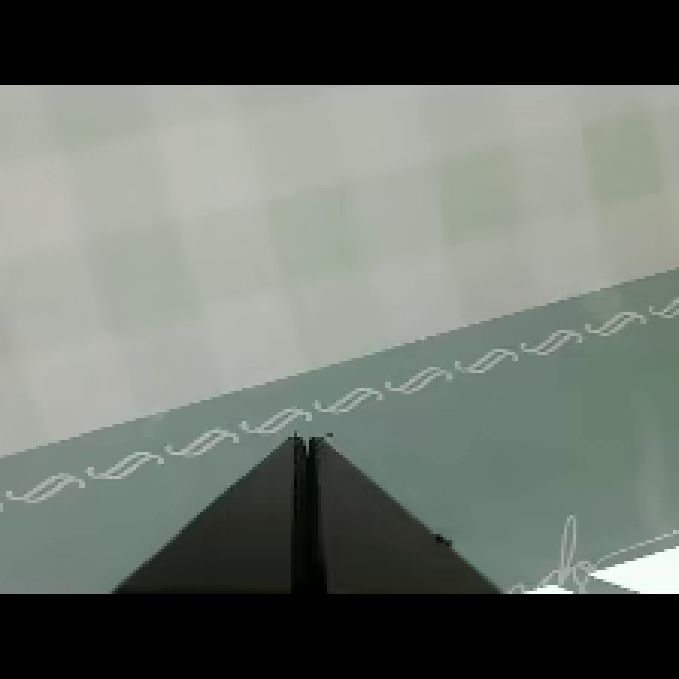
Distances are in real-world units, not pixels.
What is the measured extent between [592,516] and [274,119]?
0.247m

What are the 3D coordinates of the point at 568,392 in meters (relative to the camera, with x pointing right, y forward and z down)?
(0.124, 0.359, 0.020)

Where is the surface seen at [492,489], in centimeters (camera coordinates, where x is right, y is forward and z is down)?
(8.6, 35.5, 6.7)

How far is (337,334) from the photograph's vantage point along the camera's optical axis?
33.4 centimetres

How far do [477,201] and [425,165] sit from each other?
0.099ft

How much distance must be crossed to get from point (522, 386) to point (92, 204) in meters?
0.216

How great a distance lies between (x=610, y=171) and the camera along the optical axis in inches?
13.94

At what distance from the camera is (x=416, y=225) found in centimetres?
33.7

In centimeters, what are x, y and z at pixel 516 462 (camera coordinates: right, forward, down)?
(9.8, 35.6, 5.4)

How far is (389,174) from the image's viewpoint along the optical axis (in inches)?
13.10

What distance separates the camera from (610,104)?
1.152 ft

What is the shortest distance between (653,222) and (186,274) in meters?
0.230

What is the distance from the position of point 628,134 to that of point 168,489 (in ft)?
0.907

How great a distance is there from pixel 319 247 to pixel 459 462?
0.123 metres

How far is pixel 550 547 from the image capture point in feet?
1.189

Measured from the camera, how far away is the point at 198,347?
322 mm

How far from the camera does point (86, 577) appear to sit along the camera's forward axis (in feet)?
1.051

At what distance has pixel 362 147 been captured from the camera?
1.080 ft
